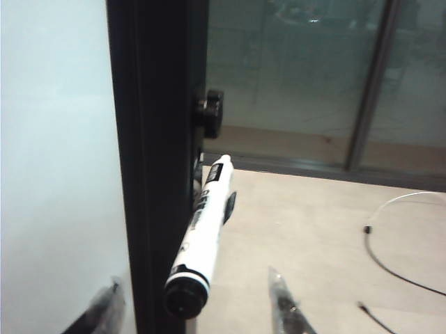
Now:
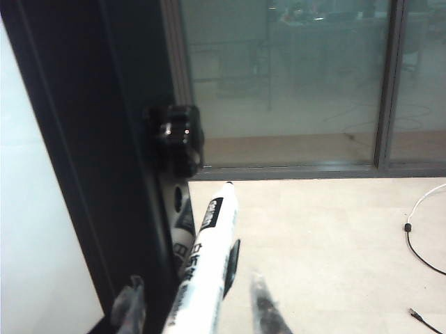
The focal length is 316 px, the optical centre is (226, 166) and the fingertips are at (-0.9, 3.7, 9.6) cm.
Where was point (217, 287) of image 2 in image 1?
[219, 216]
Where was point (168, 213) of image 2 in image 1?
[194, 160]
